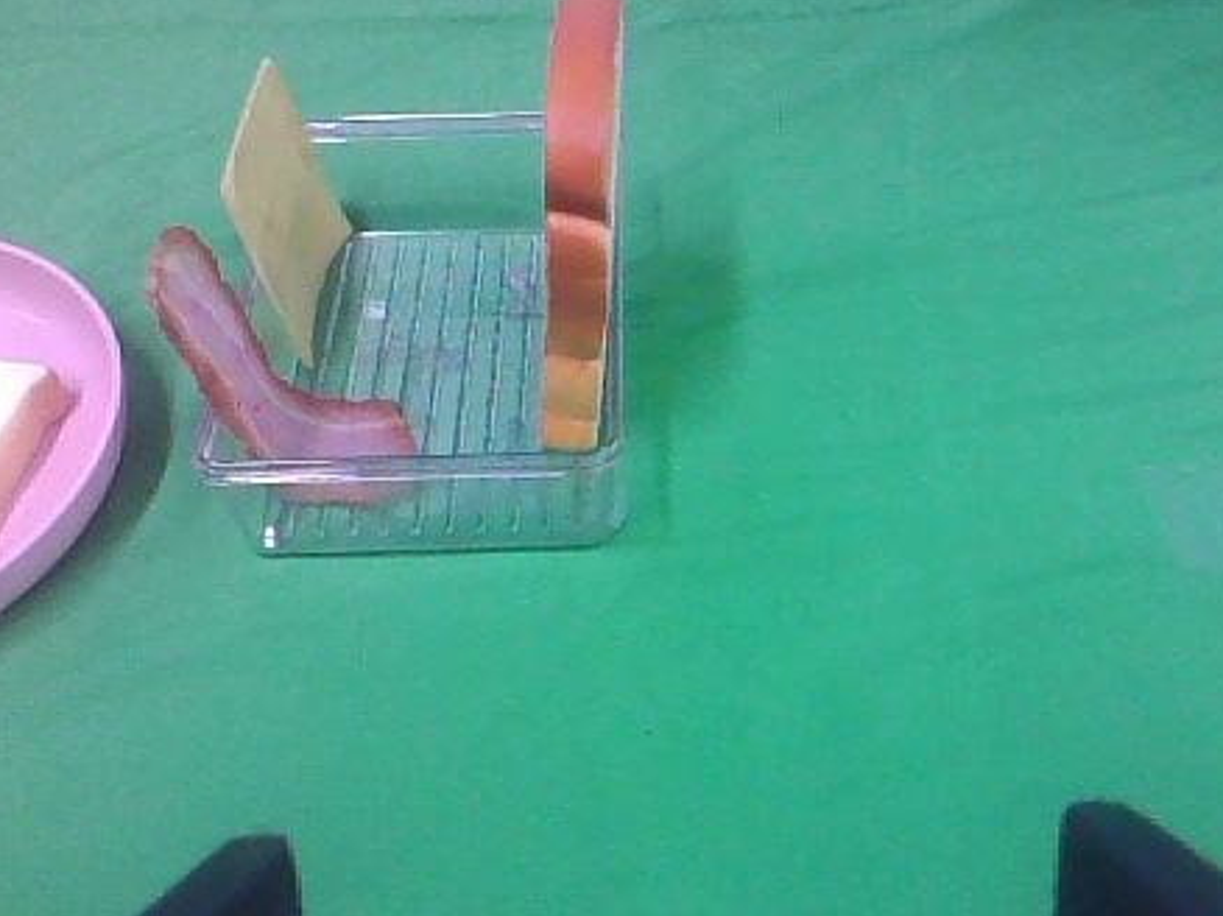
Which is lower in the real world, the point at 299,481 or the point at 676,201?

point at 676,201

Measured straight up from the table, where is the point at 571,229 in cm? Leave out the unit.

9.3

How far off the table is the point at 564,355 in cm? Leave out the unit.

4.4

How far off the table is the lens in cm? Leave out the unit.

35.3

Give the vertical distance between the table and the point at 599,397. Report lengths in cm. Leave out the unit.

2.7

